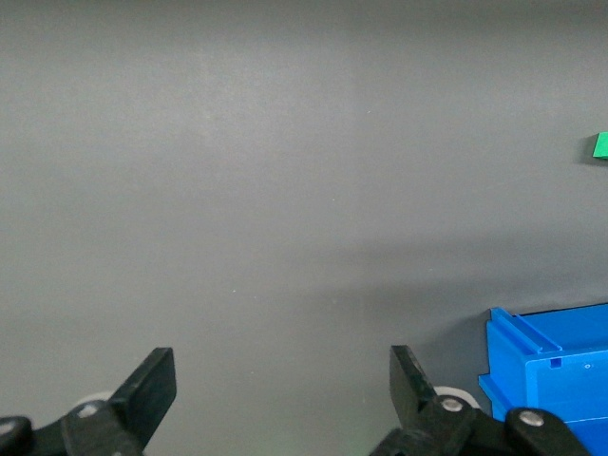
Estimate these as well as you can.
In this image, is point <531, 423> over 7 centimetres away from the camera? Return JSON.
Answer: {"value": true}
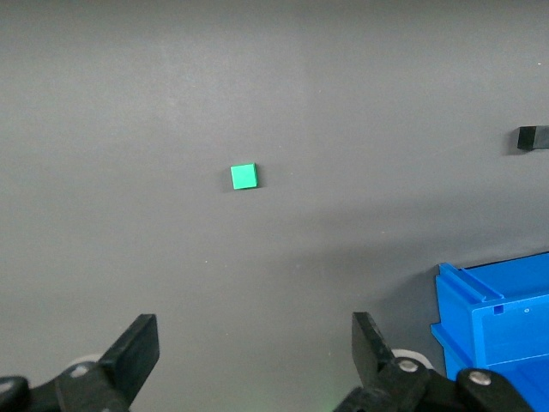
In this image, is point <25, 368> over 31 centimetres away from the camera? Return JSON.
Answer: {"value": true}
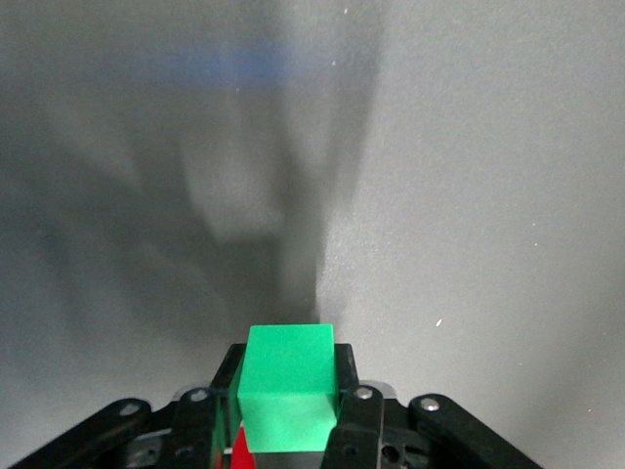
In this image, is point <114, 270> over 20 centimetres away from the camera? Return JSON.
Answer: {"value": false}
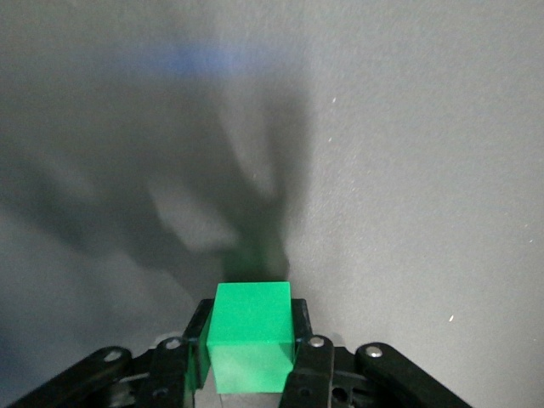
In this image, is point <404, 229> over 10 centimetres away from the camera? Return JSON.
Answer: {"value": true}
